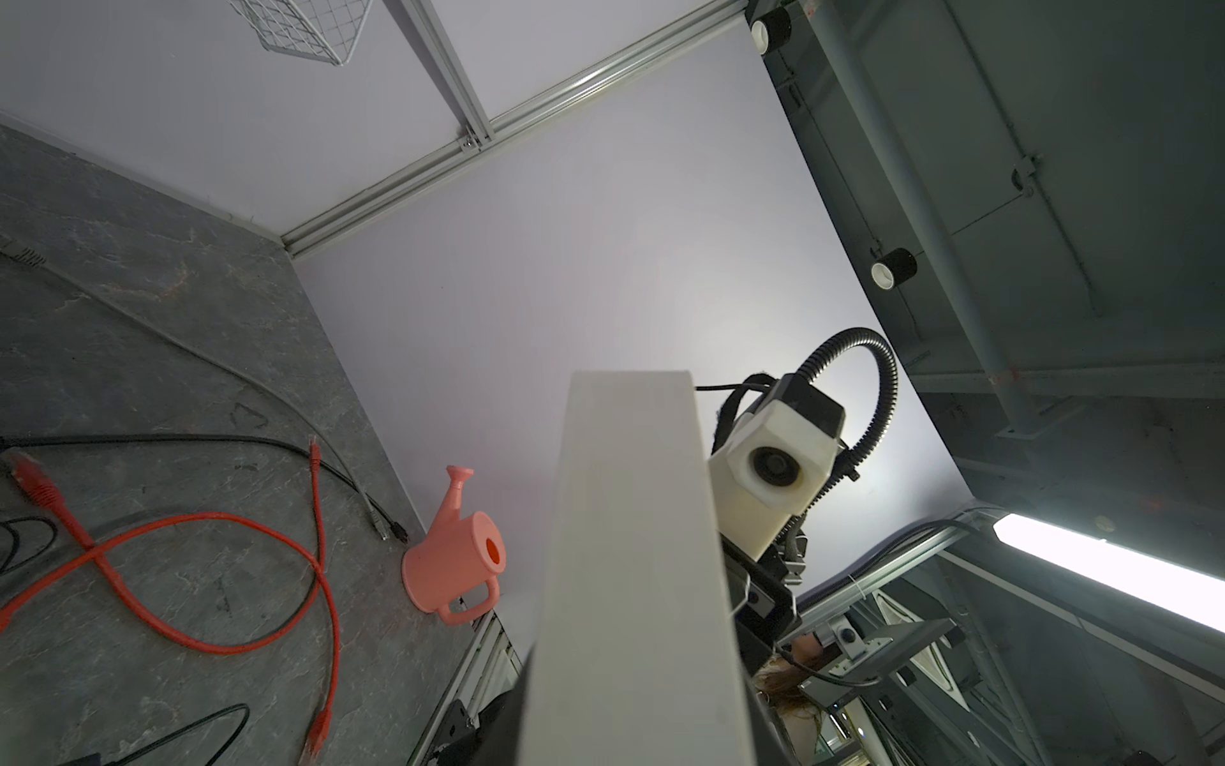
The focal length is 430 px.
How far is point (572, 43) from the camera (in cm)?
71.9
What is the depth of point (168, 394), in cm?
42.2
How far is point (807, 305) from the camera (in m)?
0.850
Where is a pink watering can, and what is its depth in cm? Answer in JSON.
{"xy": [457, 560], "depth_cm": 62.0}
